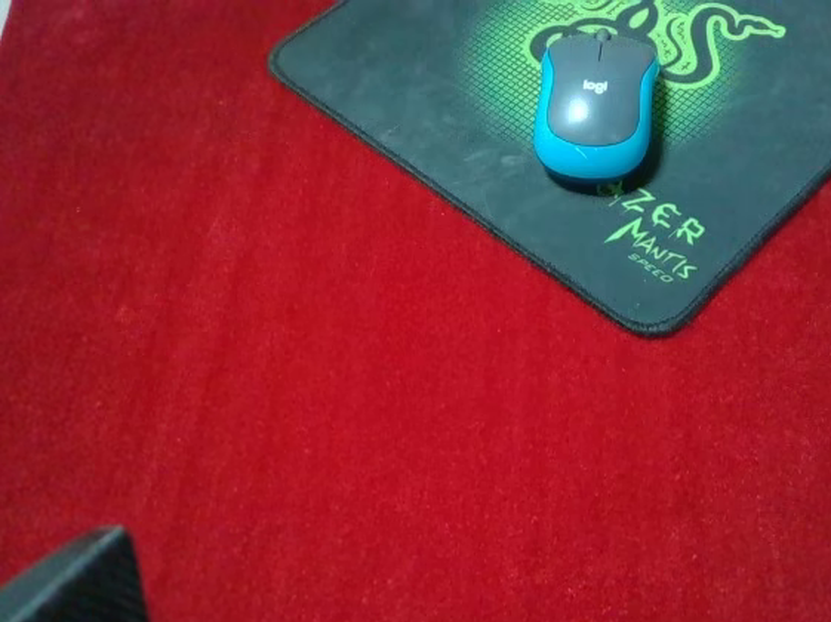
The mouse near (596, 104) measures 54 mm across.
